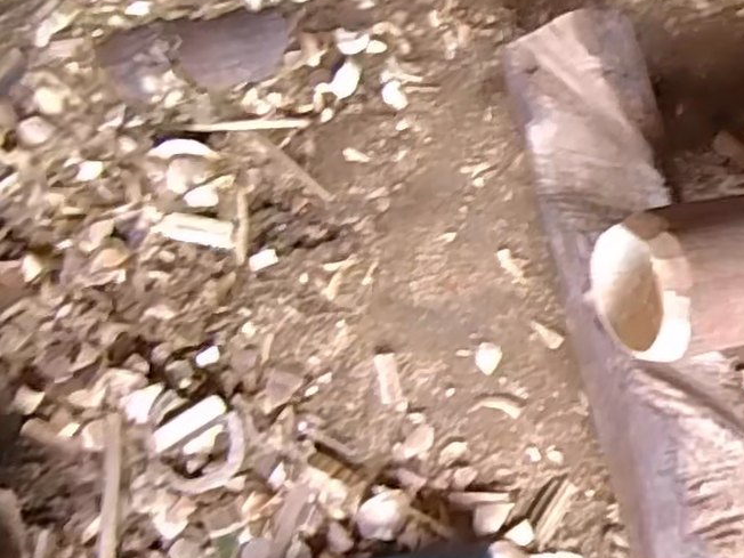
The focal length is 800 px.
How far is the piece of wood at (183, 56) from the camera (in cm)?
44.3
